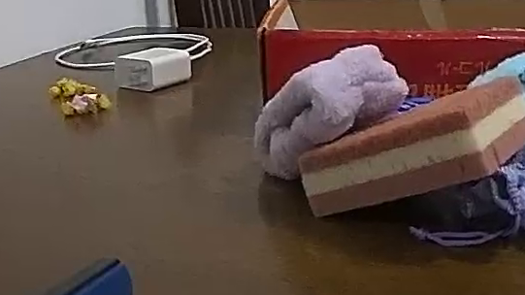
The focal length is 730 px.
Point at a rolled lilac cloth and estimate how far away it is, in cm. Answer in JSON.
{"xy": [330, 105], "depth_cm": 34.0}
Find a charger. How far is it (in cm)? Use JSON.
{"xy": [150, 68], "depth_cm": 61.1}
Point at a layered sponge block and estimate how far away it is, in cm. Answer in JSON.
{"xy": [417, 148], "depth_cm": 31.4}
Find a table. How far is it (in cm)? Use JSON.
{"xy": [194, 207], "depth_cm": 36.7}
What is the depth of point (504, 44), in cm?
47.8
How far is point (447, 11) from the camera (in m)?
0.705
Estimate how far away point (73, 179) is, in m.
0.403
